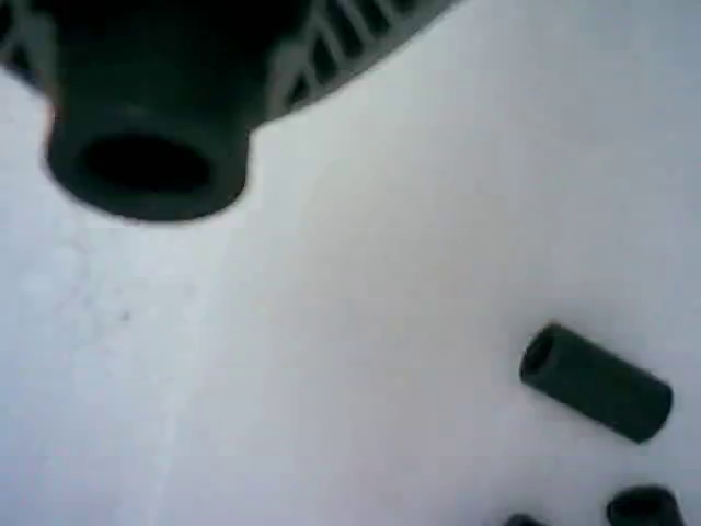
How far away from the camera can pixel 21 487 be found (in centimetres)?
25.0

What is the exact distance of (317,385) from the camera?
0.27 m

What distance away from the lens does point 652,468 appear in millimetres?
263

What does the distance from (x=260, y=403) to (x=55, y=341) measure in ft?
0.38

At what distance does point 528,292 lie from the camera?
0.937 ft

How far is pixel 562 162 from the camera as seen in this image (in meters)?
0.31

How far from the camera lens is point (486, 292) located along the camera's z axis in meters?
0.28

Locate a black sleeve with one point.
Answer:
(146, 153)

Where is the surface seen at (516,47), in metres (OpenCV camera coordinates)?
(0.110, -0.133, 0.320)

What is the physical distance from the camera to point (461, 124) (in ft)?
1.02

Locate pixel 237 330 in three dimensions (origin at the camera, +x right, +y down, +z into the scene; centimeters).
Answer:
(-5.9, 4.1, 27.4)

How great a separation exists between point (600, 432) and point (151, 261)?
0.866 ft

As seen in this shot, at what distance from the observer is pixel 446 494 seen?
10.11 inches

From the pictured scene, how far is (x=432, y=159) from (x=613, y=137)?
116mm

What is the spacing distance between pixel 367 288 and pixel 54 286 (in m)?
0.17
